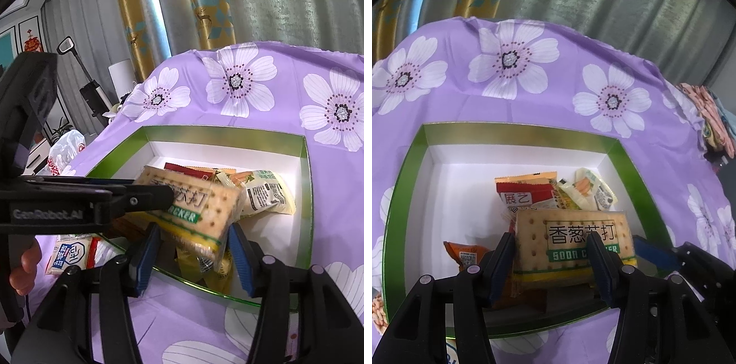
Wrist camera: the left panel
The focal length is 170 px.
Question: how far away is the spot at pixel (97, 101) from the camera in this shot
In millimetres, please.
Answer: Approx. 1114 millimetres

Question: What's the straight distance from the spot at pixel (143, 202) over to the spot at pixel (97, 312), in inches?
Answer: Approx. 6.3 inches

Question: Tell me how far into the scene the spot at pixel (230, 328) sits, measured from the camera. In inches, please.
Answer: Approx. 4.2 inches

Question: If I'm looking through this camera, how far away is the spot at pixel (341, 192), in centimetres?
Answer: Approx. 16.7 centimetres

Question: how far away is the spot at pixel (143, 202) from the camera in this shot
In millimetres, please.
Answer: Approx. 109 millimetres

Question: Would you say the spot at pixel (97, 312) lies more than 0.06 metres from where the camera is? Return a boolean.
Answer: True

